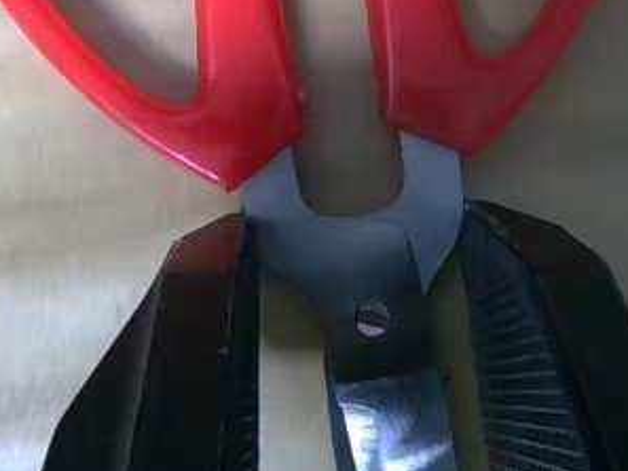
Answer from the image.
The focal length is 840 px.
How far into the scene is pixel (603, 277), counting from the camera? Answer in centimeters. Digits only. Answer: 8.4
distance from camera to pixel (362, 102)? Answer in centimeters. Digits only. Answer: 10.3
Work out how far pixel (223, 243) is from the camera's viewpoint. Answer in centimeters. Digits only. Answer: 9.8
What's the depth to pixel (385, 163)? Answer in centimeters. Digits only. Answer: 10.3
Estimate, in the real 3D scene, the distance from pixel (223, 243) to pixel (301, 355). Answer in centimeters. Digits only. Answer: 1.7
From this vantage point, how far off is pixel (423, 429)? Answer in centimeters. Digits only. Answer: 10.3
